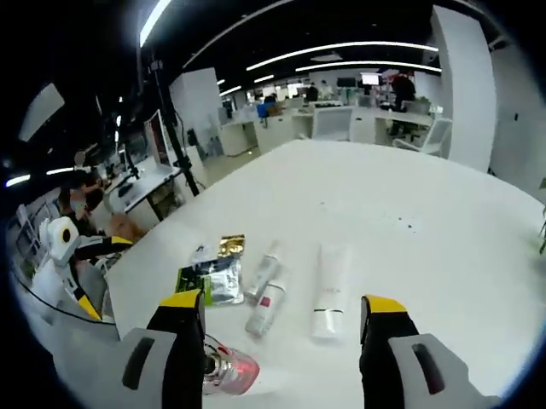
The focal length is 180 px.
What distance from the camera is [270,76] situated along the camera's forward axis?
4.327 metres

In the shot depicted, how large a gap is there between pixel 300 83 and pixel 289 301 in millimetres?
5710

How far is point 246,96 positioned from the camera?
4.647 metres

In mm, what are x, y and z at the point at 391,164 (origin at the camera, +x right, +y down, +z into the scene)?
(411, -184, 590)

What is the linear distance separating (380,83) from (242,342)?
5608 mm

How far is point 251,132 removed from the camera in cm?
383.5

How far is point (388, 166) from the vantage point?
0.578 metres

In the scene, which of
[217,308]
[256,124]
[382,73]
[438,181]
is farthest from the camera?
[382,73]

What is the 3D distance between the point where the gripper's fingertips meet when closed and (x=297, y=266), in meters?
0.199

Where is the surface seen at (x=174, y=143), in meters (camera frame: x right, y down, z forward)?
(-0.487, -0.306, 0.649)

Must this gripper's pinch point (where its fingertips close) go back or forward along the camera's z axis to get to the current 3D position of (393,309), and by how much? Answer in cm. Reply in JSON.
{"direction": "back", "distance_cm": 5.2}

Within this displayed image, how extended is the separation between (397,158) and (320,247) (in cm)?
57.9

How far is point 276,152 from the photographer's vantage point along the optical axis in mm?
920

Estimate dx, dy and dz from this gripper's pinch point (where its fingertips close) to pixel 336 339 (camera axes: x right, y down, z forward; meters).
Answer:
(0.062, 0.123, 0.071)

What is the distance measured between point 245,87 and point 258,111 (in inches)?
109.70

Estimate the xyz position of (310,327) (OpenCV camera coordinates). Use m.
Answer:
(0.039, 0.168, 0.222)

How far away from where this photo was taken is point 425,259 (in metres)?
0.260

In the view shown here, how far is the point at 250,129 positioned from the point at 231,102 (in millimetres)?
1854

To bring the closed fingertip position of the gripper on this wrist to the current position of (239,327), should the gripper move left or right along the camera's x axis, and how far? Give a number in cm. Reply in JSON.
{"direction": "left", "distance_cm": 8.2}

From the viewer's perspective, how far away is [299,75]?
4.182 metres

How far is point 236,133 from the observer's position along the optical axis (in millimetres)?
3658

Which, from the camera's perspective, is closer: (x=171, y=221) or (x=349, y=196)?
(x=349, y=196)

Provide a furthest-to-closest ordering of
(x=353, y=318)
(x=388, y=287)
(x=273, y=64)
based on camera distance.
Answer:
(x=273, y=64), (x=388, y=287), (x=353, y=318)

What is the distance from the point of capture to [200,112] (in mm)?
3799

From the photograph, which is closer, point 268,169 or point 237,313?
point 237,313

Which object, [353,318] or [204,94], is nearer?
[353,318]

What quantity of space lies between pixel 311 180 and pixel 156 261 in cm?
53.6
